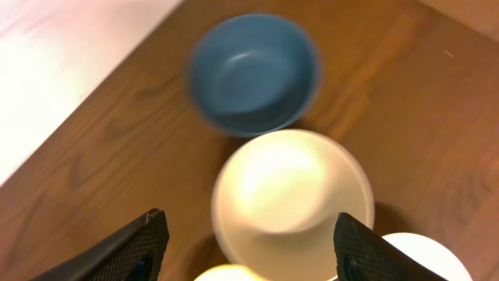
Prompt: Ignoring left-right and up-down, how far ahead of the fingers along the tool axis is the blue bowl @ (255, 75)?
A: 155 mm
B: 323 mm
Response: B

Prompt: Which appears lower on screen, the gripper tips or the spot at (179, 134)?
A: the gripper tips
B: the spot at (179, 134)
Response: A

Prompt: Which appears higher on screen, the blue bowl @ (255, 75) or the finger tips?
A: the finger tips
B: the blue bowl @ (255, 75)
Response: B

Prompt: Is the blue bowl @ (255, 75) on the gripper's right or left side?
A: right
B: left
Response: A

